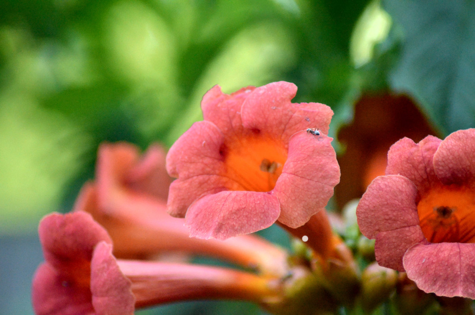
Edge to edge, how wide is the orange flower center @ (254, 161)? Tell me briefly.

The orange flower center @ (254, 161): about 1.5 cm.

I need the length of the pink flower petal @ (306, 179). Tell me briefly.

I'd put the pink flower petal @ (306, 179) at 2.1 cm.

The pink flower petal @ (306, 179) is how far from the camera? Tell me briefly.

Around 14.1 cm.

